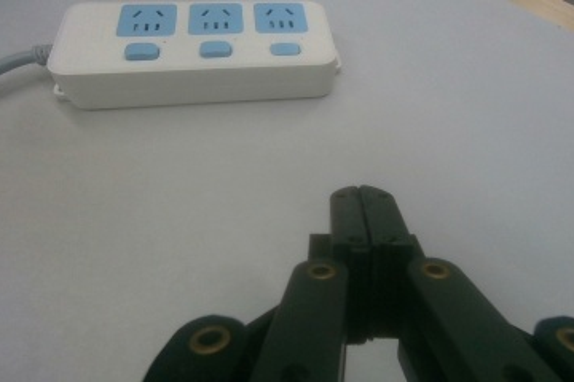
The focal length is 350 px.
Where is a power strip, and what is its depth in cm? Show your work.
Pixel: (144, 53)
Opposite edges: (50, 57), (335, 52)
Size in the image = sqrt((335 - 50)^2 + (57 - 52)^2) = 285 px
Actual size: about 16.5 cm
Depth = focal length * actual size / size in the image = 350 * 16.5 / 285 = 20.3 cm
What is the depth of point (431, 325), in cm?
6.0
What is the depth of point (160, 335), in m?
0.153
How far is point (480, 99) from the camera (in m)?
0.252
